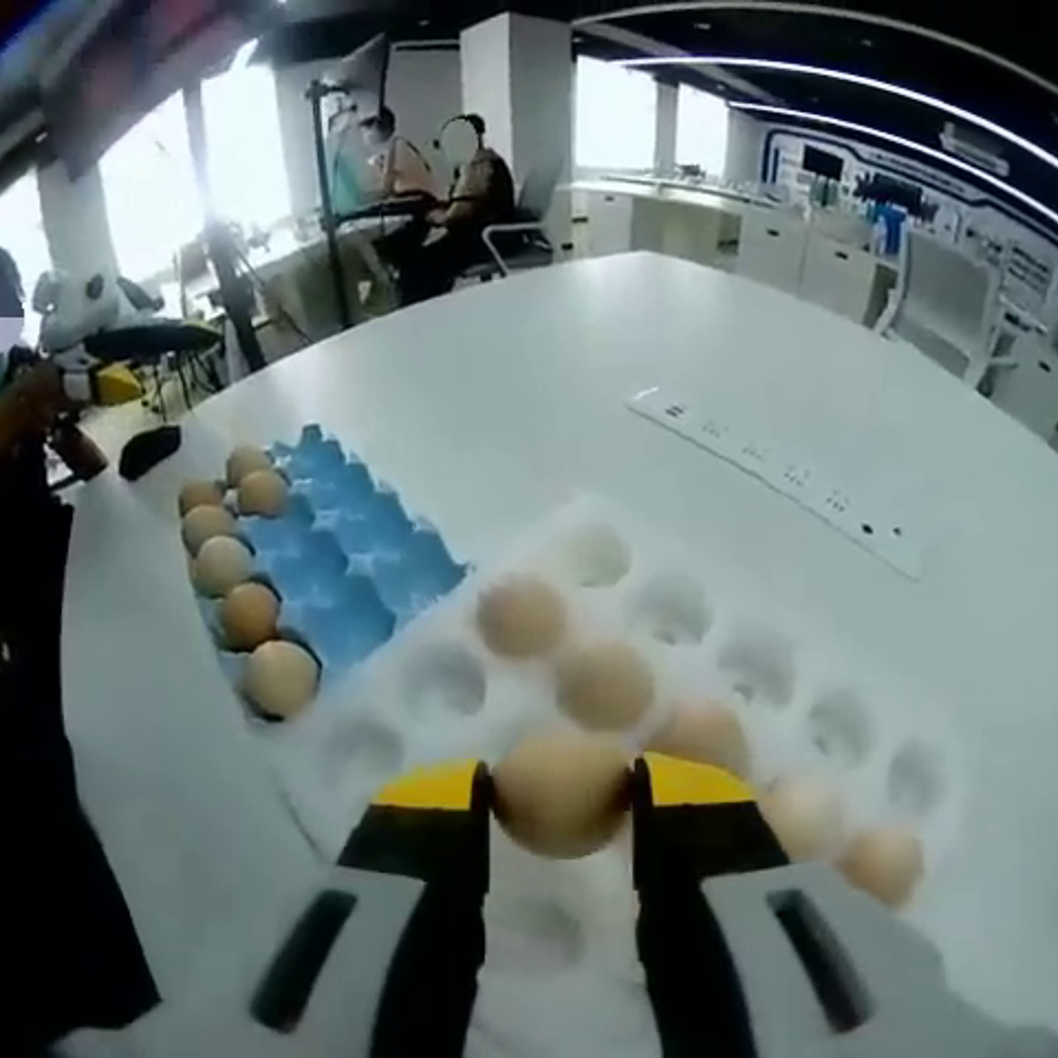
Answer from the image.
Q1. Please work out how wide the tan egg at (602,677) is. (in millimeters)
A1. 41 mm

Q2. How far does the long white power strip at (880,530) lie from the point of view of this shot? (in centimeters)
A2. 31 cm

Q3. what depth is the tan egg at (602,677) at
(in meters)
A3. 0.19 m

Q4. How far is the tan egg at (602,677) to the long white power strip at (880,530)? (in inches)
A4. 11 in

